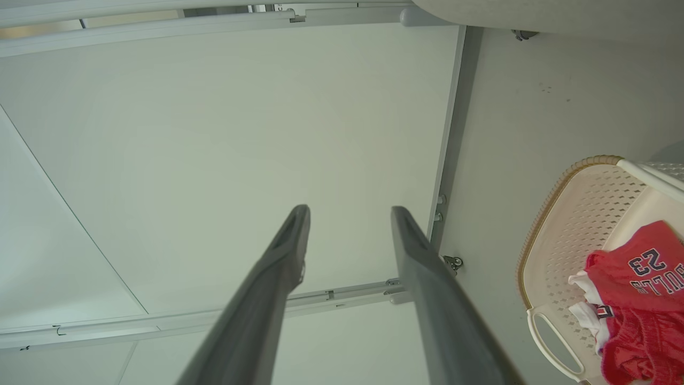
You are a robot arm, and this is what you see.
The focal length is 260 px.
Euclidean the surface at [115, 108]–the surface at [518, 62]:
99.6 centimeters
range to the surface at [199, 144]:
73.5 centimeters
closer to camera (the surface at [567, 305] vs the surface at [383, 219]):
the surface at [567, 305]
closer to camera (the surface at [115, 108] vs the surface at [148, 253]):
the surface at [115, 108]
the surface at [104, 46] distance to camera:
58.8 centimeters
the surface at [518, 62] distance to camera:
59.3 centimeters
